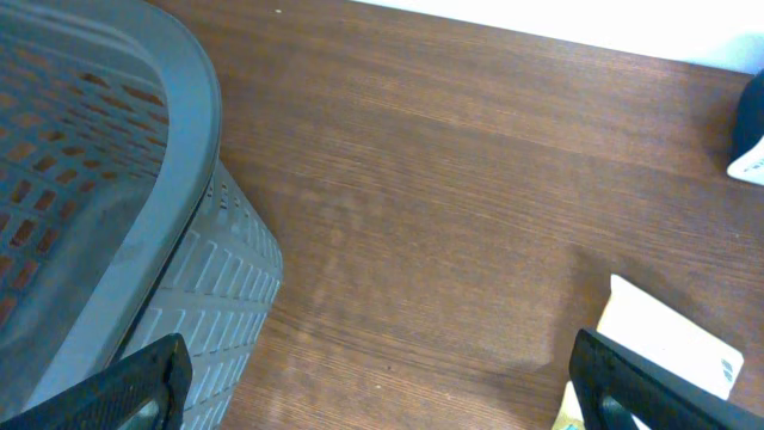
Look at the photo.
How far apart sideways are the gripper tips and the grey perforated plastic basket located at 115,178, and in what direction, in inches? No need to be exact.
Best guess: 11in left.
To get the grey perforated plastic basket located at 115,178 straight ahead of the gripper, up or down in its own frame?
Shift down.
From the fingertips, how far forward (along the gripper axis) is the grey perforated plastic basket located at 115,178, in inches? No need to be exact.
About 12in, forward only.
